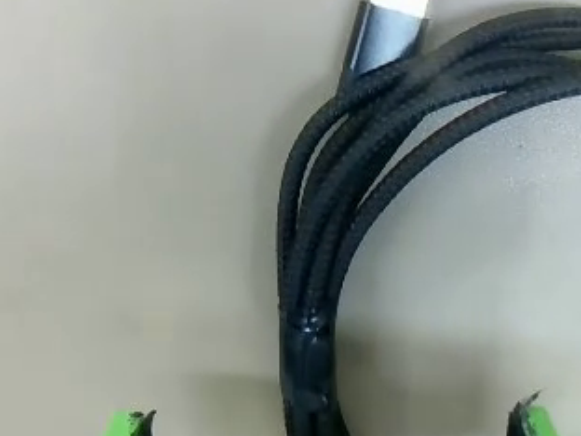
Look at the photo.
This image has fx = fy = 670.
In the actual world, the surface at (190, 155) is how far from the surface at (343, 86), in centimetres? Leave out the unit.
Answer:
3.8
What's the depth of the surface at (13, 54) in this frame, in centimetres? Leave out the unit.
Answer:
14.7
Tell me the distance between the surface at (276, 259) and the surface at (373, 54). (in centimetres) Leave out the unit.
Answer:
5.2
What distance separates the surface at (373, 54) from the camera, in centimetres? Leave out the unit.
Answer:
13.8
